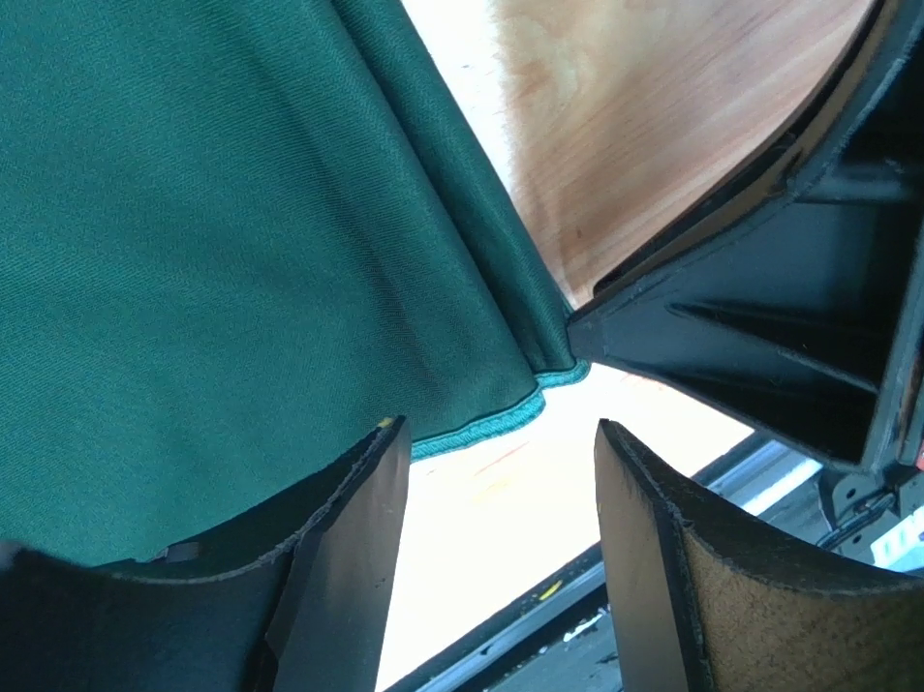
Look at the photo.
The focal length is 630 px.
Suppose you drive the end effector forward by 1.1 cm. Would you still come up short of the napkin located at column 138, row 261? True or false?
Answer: true
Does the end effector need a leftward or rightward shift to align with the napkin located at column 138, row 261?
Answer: left
